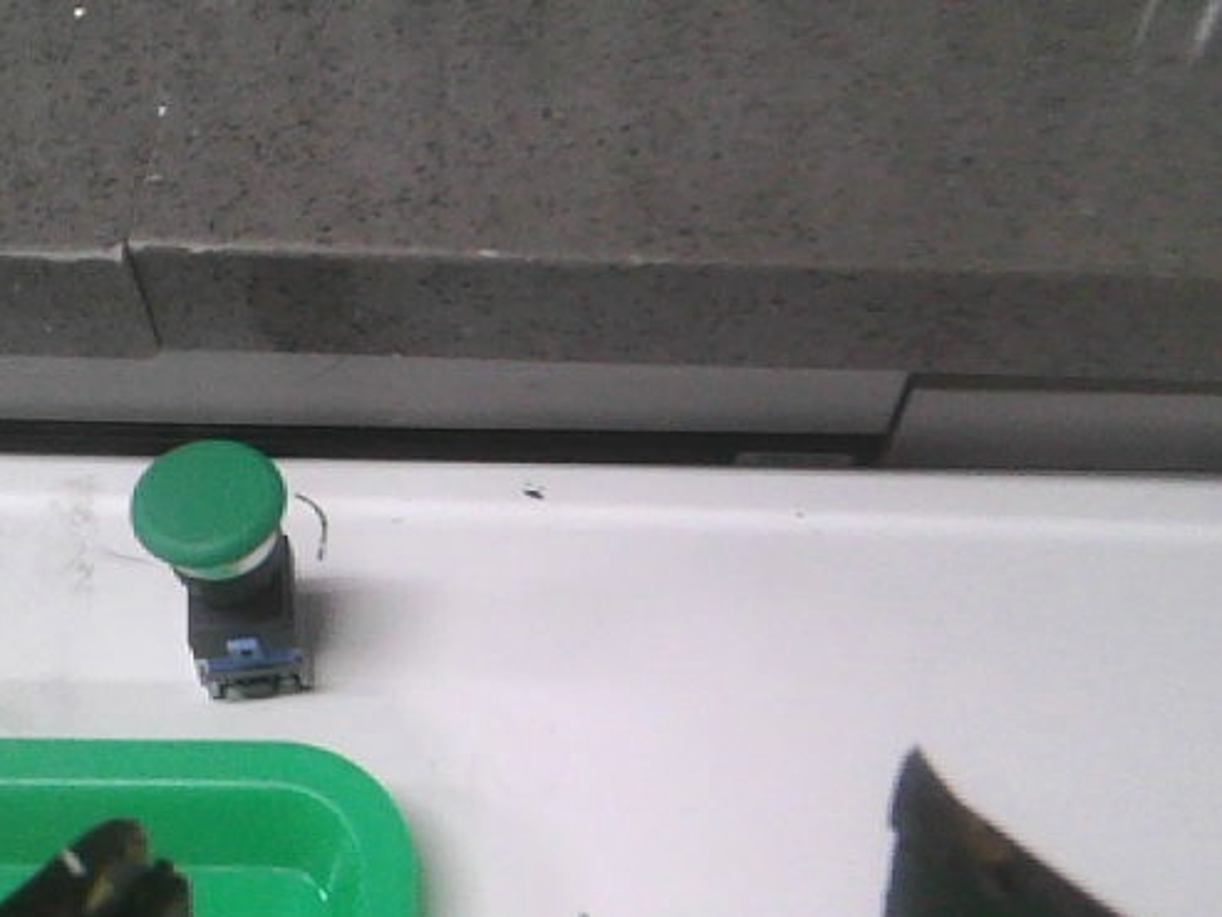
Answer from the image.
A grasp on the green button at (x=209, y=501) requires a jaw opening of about 4 centimeters.
